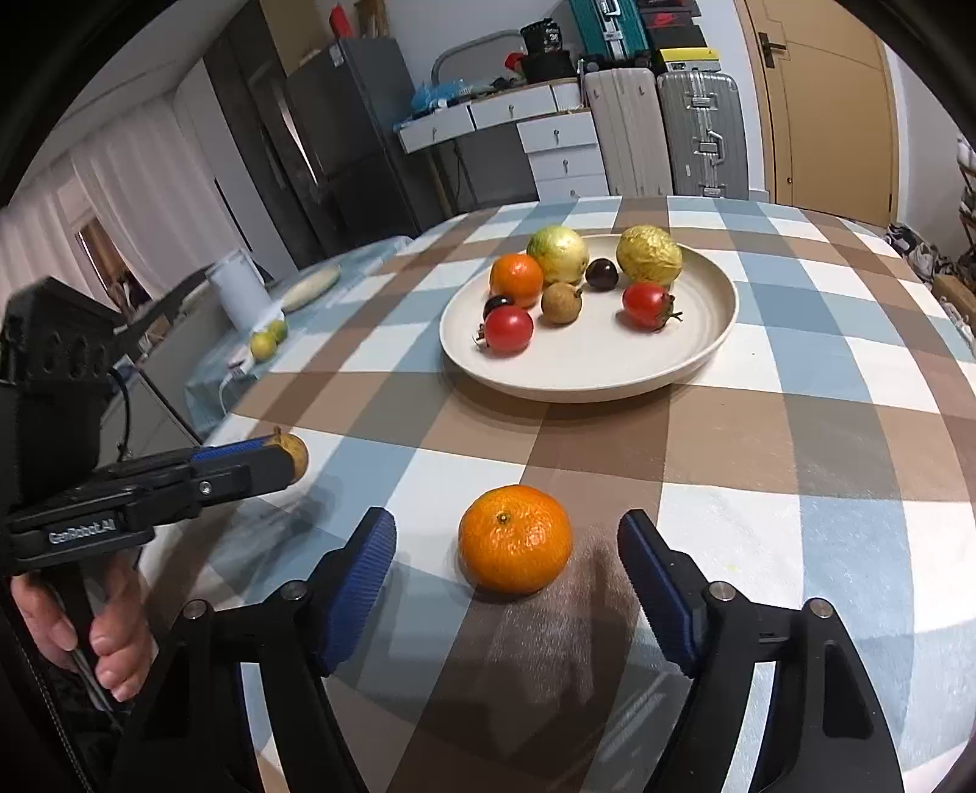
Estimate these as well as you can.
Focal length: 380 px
<question>What width must the gripper clear to close on the orange at pixel column 513, row 535?</question>
<answer>Approximately 40 mm</answer>
<question>The red tomato at pixel column 506, row 329 width?</question>
<answer>Approximately 31 mm</answer>
<question>How much is the distance from the plate at pixel column 595, row 359 to the orange at pixel column 513, row 535?</question>
<answer>Approximately 131 mm</answer>
<question>Which is the more faraway one, the orange at pixel column 513, row 535 or the red tomato at pixel column 506, row 329?</question>
<answer>The red tomato</answer>
